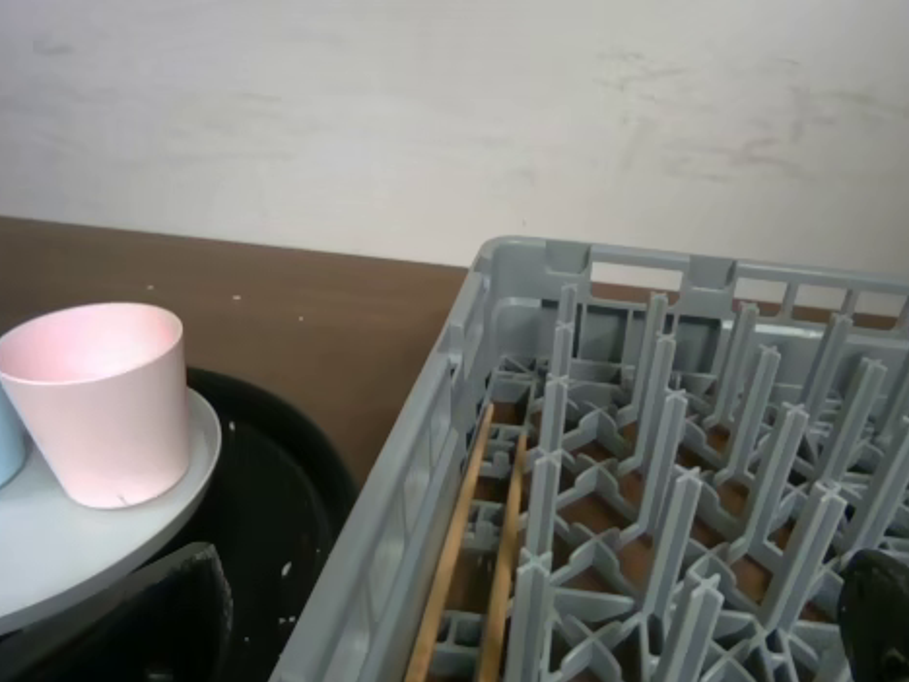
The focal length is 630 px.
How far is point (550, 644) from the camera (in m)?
0.26
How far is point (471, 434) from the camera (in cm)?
36.7
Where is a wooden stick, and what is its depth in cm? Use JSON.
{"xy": [424, 644], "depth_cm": 24.8}
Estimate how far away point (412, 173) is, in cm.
59.5
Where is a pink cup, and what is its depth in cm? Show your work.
Position in the image: (88, 362)
Edges: (83, 305), (97, 508)
Span in pixels = sqrt((97 - 83)^2 + (508 - 305)^2) = 203 px
Real span ≈ 10.2 cm
Distance = focal length * real span / span in pixels = 630 * 10.2 / 203 = 31.7 cm
